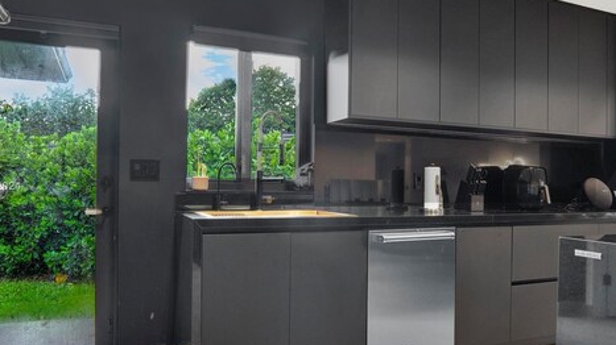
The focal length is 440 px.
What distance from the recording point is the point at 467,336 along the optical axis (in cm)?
262

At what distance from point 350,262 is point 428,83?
54.4 inches

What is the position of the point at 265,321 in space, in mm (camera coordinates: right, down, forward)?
(-202, 710, 2064)

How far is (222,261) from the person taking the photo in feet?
6.49

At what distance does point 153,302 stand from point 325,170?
4.39ft

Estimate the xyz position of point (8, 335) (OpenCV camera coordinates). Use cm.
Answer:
(-162, 88, 224)

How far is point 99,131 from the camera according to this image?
246 centimetres

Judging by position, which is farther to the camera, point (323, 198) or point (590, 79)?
point (590, 79)

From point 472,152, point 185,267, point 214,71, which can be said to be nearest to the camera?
point 185,267

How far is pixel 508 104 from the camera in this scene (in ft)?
10.8

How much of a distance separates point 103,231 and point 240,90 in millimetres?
1198

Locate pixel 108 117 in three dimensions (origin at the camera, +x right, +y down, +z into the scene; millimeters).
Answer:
(-1147, -315, 2475)

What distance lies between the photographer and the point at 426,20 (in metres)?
2.96

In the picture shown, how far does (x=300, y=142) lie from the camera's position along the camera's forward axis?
9.67 feet

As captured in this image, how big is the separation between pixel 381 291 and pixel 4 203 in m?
2.06

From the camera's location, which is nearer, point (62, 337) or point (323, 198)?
point (62, 337)

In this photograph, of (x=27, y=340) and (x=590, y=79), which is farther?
(x=590, y=79)

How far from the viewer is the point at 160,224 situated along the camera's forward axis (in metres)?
2.47

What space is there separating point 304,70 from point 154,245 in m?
1.48

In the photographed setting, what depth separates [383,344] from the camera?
234 centimetres

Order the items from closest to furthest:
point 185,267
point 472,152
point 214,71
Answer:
1. point 185,267
2. point 214,71
3. point 472,152

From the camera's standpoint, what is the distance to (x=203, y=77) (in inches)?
108

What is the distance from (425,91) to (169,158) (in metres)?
1.69
